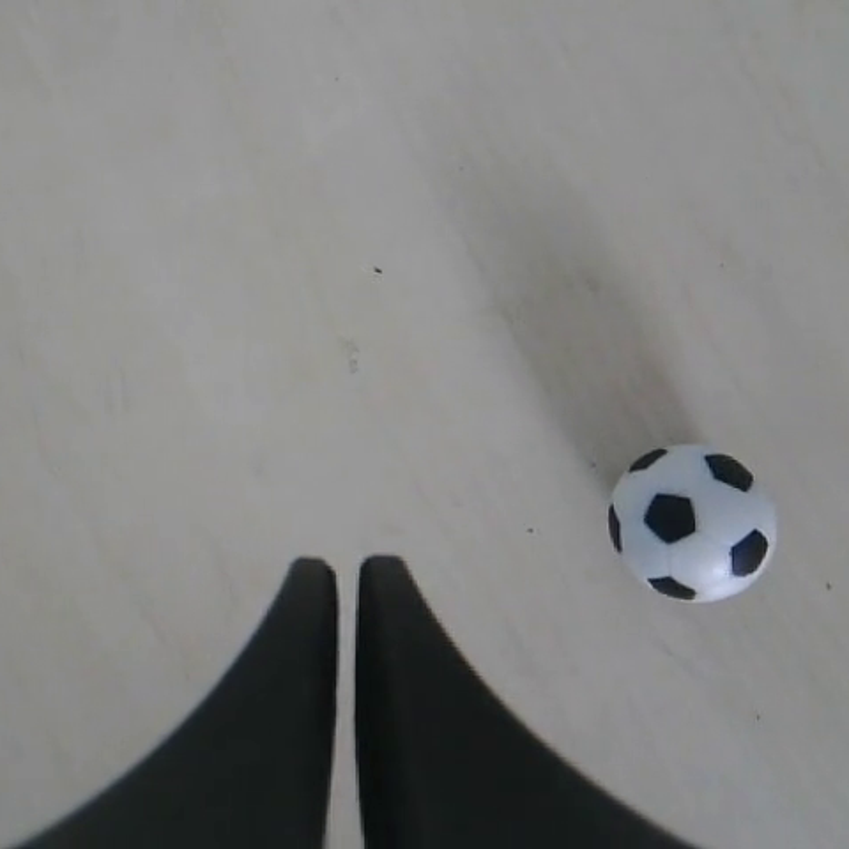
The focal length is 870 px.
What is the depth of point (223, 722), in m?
0.076
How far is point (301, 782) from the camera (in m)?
0.067
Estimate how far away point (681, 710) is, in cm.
21.5
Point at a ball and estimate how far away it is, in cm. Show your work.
Pixel: (692, 517)
Opposite edges: (639, 577), (747, 469)
Size in the image = sqrt((747 - 639)^2 + (577 - 469)^2) = 153 px
Real size: about 3.2 cm
Distance = focal length * real size / size in the image = 870 * 3.2 / 153 = 18.2 cm
